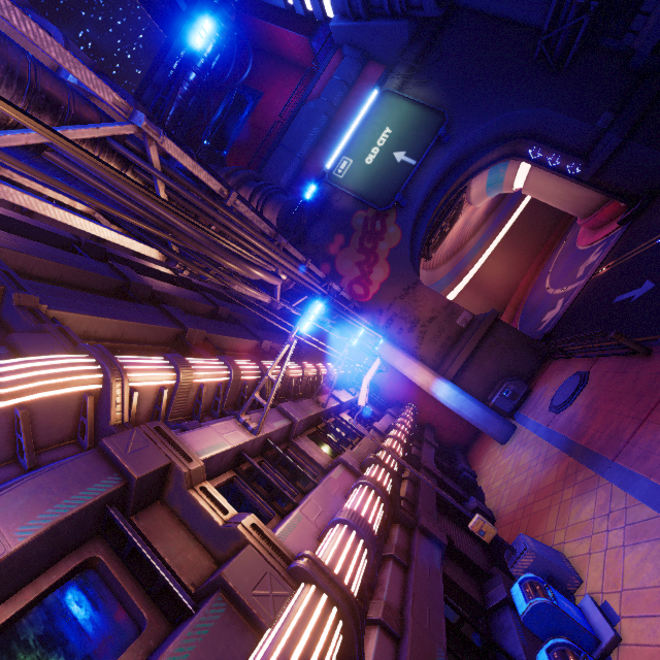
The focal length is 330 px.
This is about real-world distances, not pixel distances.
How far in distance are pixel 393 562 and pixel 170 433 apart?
5.15 m

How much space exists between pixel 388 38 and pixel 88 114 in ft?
89.4

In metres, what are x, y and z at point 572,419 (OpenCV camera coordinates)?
(8.53, 3.13, 11.59)

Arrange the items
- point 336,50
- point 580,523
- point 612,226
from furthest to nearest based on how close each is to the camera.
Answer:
point 336,50
point 612,226
point 580,523

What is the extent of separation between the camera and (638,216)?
69.6 ft

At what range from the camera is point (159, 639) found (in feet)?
11.3

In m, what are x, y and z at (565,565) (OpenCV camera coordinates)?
(5.14, 5.14, 7.19)

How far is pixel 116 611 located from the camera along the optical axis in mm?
3641

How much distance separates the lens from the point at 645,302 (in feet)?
41.9

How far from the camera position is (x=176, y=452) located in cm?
469

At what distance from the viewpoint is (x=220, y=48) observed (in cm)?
3797

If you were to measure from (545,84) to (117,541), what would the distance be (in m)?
29.7

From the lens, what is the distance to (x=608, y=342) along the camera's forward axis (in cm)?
1338

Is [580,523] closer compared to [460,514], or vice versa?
[580,523]

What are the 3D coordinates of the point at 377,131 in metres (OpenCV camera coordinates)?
(3.37, -13.97, 23.22)

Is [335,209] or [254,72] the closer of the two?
[335,209]

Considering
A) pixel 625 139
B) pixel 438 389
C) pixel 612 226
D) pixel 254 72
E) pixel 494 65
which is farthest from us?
pixel 254 72

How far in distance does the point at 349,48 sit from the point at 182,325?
28.7 meters

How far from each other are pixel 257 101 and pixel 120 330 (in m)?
42.6

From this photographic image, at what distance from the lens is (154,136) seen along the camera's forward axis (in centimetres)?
530

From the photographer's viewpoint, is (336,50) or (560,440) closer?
(560,440)

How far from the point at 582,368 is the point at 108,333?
55.3 feet

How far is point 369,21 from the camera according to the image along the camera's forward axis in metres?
23.8
